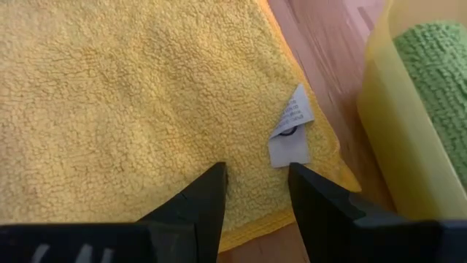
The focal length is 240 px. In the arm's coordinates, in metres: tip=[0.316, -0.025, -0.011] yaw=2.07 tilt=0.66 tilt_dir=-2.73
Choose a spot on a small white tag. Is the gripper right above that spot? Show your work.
Small white tag: pixel (290, 132)
Spot straight below the gripper: (260, 172)
Error right in the image ≈ 0.015 m
Error up in the image ≈ 0.018 m
Image right, in the arm's axes = (cos(yaw), sin(yaw)) = (cos(2.07), sin(2.07)) = (-0.479, 0.878)
Image up, in the arm's axes = (-sin(yaw), cos(yaw)) = (-0.878, -0.479)
Move = error right * image right + error up * image up = 0.015 * (-0.479, 0.878) + 0.018 * (-0.878, -0.479) = (-0.023, 0.005) m
Goal = tip + move = (0.316, -0.025) + (-0.023, 0.005) = (0.293, -0.020) m
Distance to move = sqrt((-0.023)^2 + 0.005^2) = 0.024 m
Lined up (within 0.02 m)? 0.024 >= 0.02, so no
